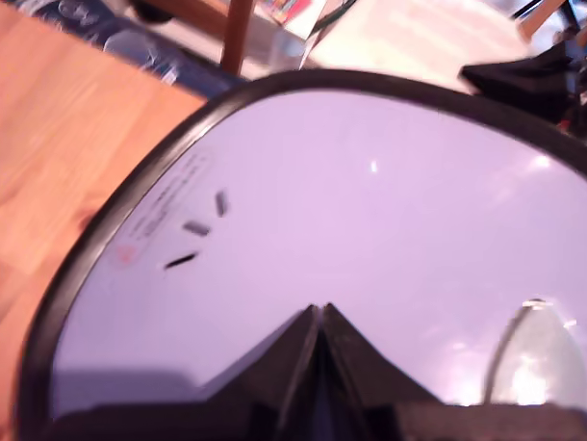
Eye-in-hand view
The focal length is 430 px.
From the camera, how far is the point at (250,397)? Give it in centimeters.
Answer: About 8.1 cm
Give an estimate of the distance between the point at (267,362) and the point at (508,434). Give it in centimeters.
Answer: About 5.4 cm
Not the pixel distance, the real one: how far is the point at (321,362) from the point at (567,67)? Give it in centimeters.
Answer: About 32.7 cm
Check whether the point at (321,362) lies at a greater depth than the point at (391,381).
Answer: Yes
